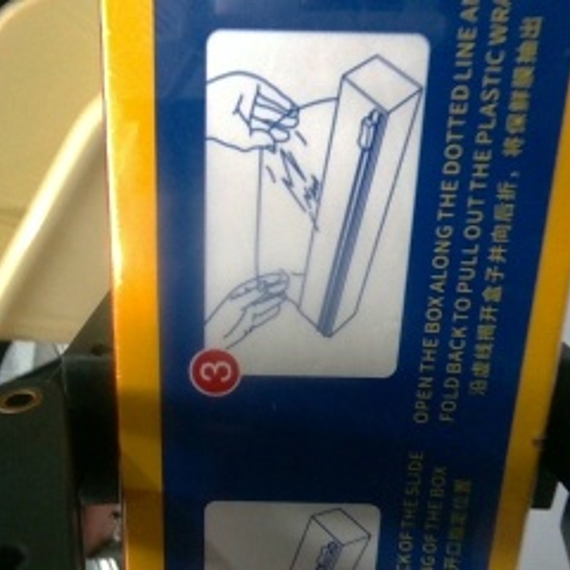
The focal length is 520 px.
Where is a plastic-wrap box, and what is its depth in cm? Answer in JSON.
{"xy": [362, 295], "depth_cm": 6.2}
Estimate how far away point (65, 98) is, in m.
0.346
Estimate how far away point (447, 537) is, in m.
0.073
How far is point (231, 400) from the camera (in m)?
0.067
